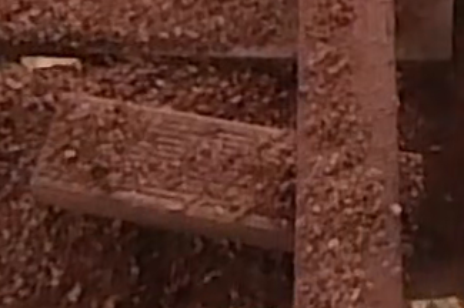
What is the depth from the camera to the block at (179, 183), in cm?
62.8
